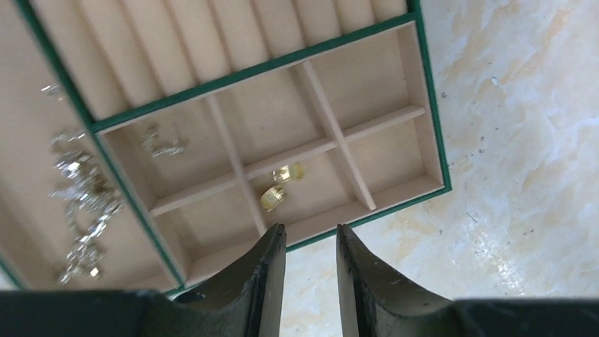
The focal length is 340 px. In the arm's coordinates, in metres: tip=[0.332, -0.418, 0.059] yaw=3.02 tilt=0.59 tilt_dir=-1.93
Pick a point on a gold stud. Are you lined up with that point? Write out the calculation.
Gold stud: pixel (273, 196)
Going straight down, the gripper lands at: (299, 205)
Gap right in the picture ≈ -0.014 m
Gap up in the picture ≈ 0.006 m
Picture right, in the arm's axes = (cos(yaw), sin(yaw)) = (cos(3.02), sin(3.02)) = (-0.993, 0.121)
Picture up, in the arm's axes = (-sin(yaw), cos(yaw)) = (-0.121, -0.993)
Move = gap right × picture right + gap up × picture up = -0.014 × (-0.993, 0.121) + 0.006 × (-0.121, -0.993) = (0.013, -0.008) m
Target = tip + move = (0.332, -0.418) + (0.013, -0.008) = (0.345, -0.426) m
Length of the move = √(0.013² + (-0.008)²) = 0.015 m
Lined up (within 0.02 m)? 0.015 < 0.02, so yes
